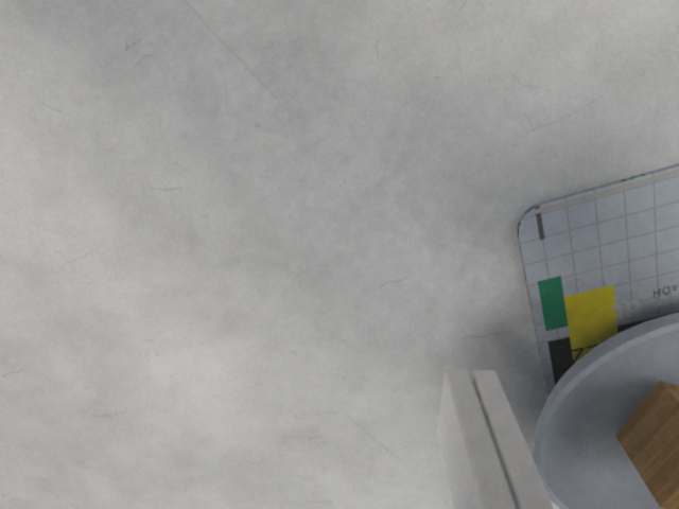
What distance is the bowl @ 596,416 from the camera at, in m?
Estimated at 0.208 meters.
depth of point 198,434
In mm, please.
Maybe 236 millimeters.
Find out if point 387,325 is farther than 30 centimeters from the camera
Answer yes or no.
no
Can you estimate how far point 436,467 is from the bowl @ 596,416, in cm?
Somewhere around 8.3 centimeters.
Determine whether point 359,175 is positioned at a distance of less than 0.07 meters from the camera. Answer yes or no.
no
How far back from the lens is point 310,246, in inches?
It's 7.2 inches away.
